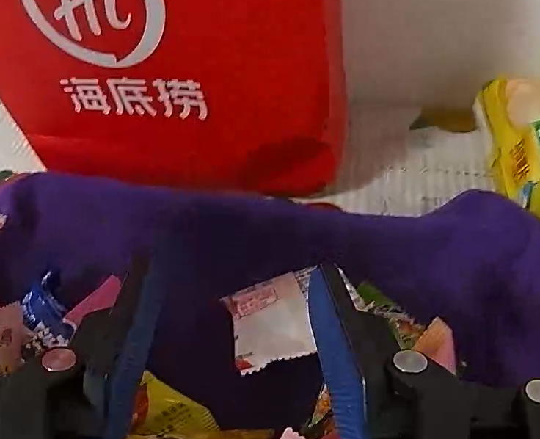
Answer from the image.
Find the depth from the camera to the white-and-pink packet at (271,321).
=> 0.203 m.
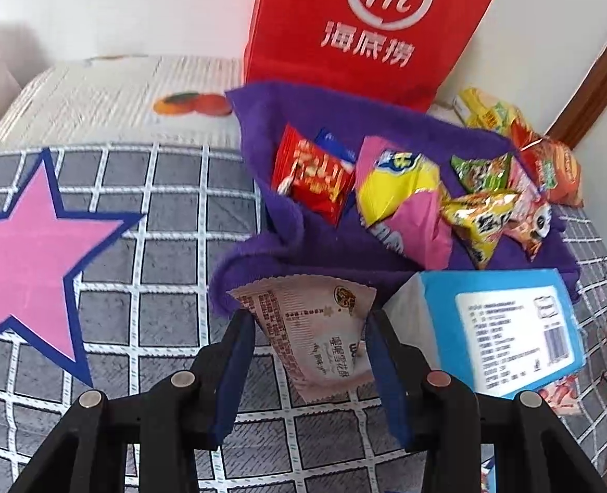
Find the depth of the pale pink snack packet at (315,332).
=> 0.109 m.
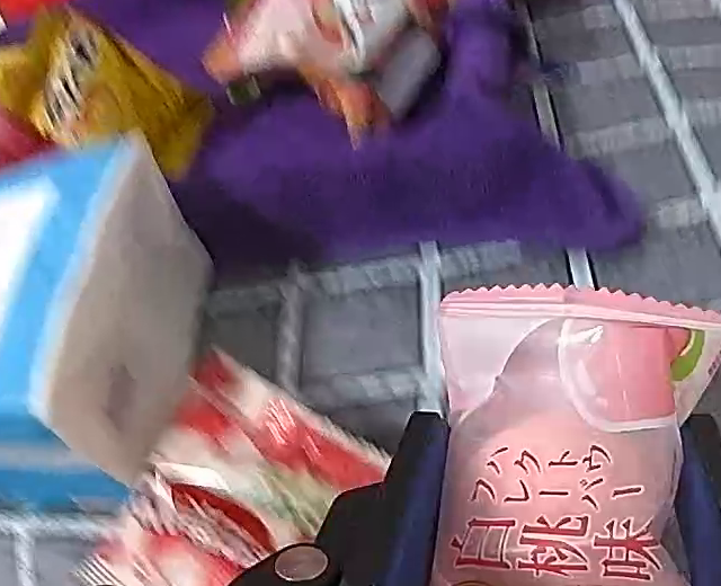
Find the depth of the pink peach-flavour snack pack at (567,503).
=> 0.094 m.
